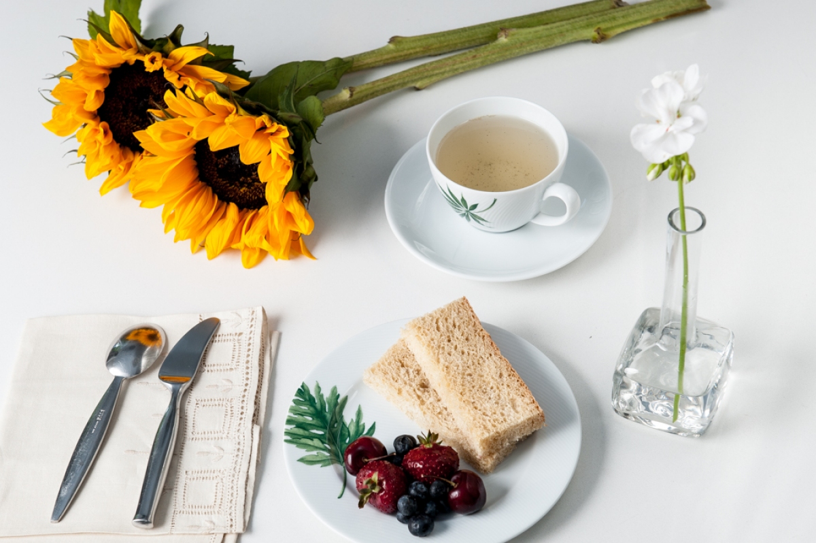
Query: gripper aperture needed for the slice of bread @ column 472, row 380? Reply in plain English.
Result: Maybe 4.6 centimeters.
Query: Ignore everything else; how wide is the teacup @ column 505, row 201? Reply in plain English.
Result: About 9.2 centimeters across.
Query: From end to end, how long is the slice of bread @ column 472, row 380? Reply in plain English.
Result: Best guess, 9.5 centimeters.
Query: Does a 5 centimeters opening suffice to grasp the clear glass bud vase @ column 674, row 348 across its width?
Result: No
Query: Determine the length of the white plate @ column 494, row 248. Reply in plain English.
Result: Somewhere around 15.2 centimeters.
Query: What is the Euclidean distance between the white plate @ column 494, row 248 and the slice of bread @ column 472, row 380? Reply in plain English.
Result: The distance is about 12.1 centimeters.
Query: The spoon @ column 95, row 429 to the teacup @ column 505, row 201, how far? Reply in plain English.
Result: Straight line: 29.8 centimeters.
